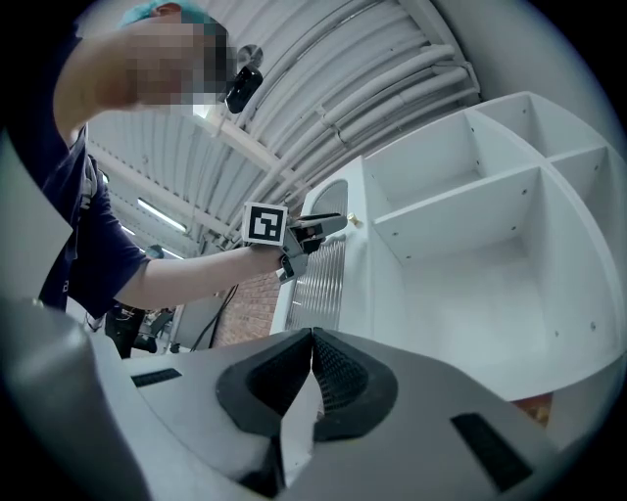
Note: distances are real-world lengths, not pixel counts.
The Euclidean distance from the spot at pixel (433, 218) to the spot at pixel (434, 223) measures 1.8cm.
The estimated depth of the spot at pixel (356, 190) from the camera is 39.0cm.
Looking through the camera, the spot at pixel (434, 223) is about 27.2cm away.
